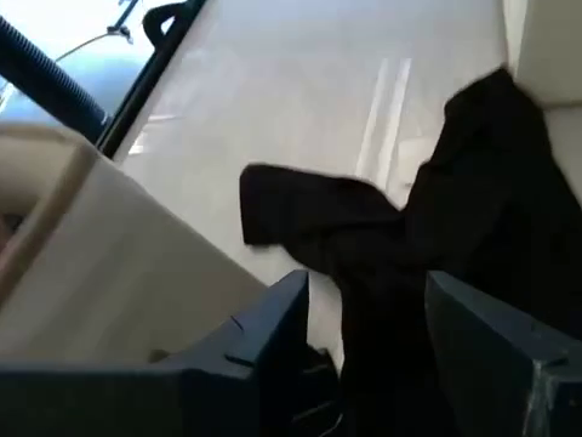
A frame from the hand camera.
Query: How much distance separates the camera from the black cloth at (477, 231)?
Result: About 27.7 cm from the camera.
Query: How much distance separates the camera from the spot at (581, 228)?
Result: About 26.7 cm from the camera.
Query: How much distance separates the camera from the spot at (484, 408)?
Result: About 7.0 cm from the camera.
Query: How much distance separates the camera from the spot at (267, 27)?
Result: About 55.0 cm from the camera.
